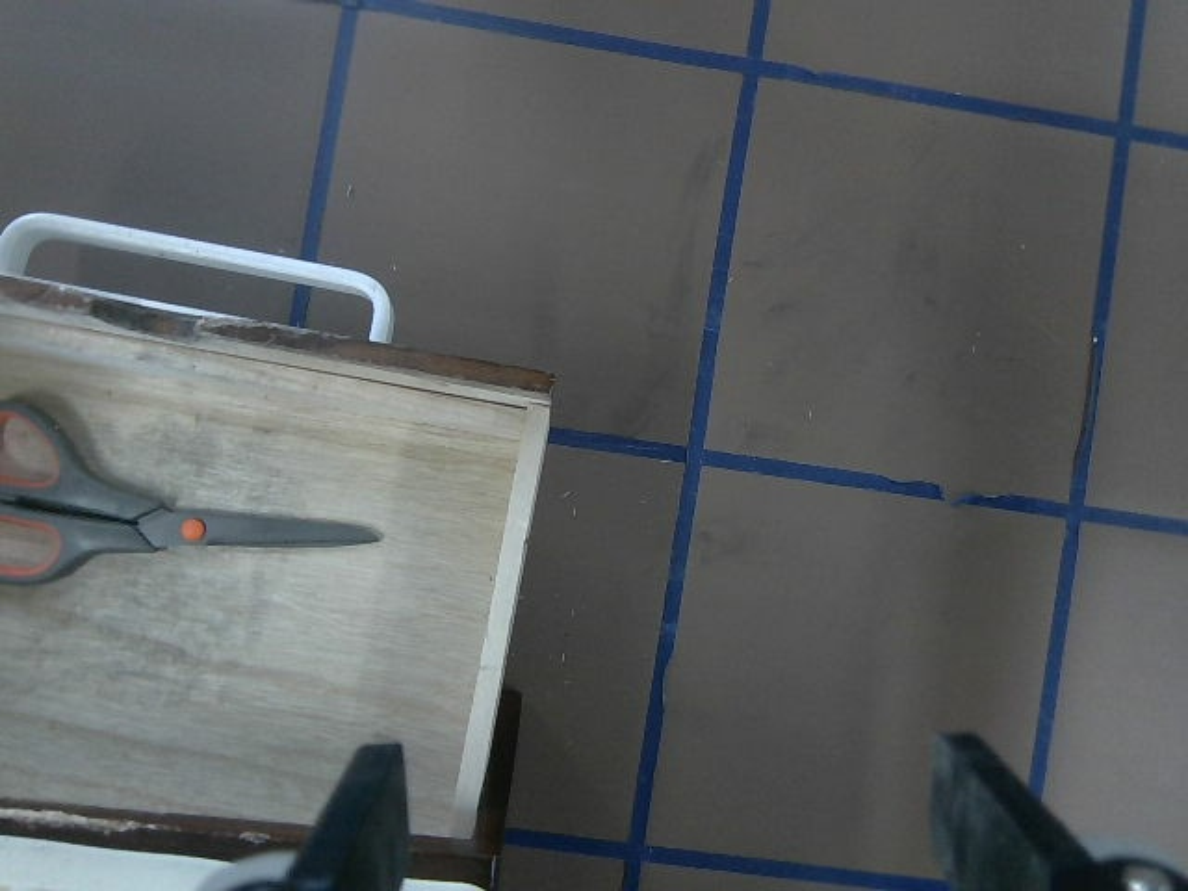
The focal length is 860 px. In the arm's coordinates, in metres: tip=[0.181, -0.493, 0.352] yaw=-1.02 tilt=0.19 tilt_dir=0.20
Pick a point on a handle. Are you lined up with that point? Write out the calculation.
Handle: at (26, 231)
Going straight down, the gripper lands at: (587, 590)
Error right in the image ≈ -0.237 m
Error up in the image ≈ 0.169 m
Image right, in the arm's axes = (cos(yaw), sin(yaw)) = (cos(-1.02), sin(-1.02)) = (0.523, -0.852)
Image up, in the arm's axes = (-sin(yaw), cos(yaw)) = (0.852, 0.523)
Move = error right · image right + error up · image up = -0.237 · (0.523, -0.852) + 0.169 · (0.852, 0.523) = (0.020, 0.290) m
New position = tip + move = (0.181, -0.493) + (0.020, 0.290) = (0.201, -0.203) m
Length of the move = √(0.020² + 0.290²) = 0.291 m
Lined up (within 0.02 m)? 0.291 ≥ 0.02, so no
